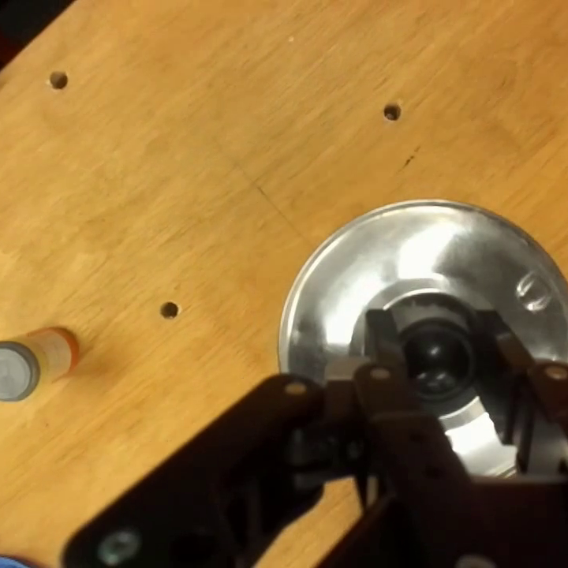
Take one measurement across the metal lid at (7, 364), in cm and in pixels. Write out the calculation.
Actual size ≈ 2.6 cm
Opposite edges: (7, 341), (7, 401)
Size in the image = 401 − 341 = 60 px
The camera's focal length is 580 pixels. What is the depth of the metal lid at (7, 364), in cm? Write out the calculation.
Distance from the camera = focal length × actual size ÷ size in the image = 580 × 2.6 ÷ 60 = 25.1 cm
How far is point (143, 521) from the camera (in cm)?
8.4
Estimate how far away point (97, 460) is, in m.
0.32
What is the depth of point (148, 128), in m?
0.30
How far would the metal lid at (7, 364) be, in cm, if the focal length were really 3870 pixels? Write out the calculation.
Distance from the camera = focal length × actual size ÷ size in the image = 3870 × 2.6 ÷ 60 = 167.7 cm
